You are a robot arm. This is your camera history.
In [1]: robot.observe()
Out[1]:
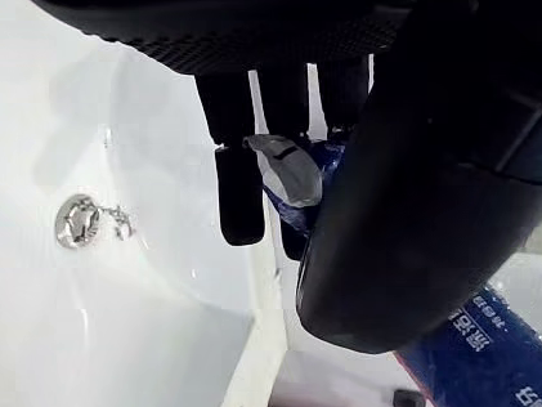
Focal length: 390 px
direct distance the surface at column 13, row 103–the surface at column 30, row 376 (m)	0.243
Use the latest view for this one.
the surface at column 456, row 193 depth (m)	0.047
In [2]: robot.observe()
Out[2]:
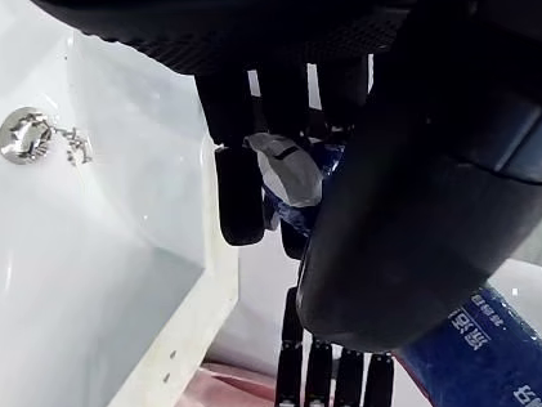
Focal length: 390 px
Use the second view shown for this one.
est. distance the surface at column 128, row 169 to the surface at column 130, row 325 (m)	0.181
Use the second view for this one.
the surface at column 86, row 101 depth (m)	0.440
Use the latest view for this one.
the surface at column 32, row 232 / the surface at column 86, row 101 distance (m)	0.150
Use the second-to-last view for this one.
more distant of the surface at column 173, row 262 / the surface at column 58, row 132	surface at column 173, row 262
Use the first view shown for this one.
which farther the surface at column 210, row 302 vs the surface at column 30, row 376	surface at column 210, row 302
